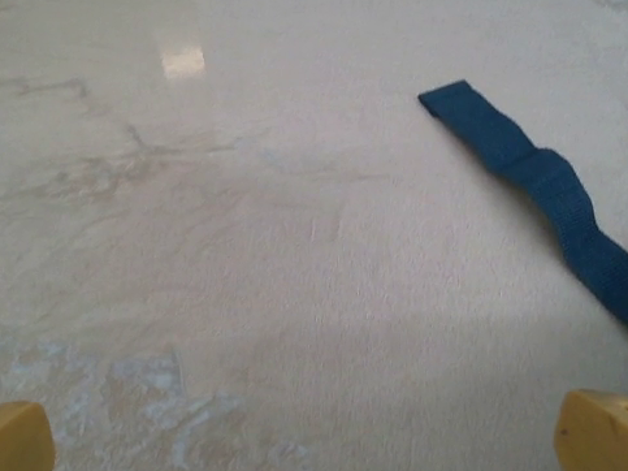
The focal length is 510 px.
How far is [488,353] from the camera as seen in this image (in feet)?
0.53

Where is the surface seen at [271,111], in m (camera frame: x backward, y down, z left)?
(-0.231, -0.056, 0.020)

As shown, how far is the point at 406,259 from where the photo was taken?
0.600ft

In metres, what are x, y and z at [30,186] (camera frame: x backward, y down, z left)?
(-0.203, -0.020, 0.116)

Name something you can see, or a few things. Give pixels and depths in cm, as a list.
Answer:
- strap (572, 216): 19.1 cm

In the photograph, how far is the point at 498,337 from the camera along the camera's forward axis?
165mm

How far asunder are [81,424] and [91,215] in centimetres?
8.1

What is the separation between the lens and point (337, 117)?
229 mm

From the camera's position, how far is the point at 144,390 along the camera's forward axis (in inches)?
6.02

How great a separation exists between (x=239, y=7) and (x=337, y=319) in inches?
7.98

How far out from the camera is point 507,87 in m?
0.24

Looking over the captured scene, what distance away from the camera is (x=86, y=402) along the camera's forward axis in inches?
5.93

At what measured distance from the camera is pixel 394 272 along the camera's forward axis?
179mm

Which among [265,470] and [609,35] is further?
[609,35]

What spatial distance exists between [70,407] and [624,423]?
0.14m

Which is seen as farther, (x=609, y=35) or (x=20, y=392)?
(x=609, y=35)

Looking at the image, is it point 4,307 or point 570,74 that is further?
point 570,74

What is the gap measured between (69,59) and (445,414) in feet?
0.80
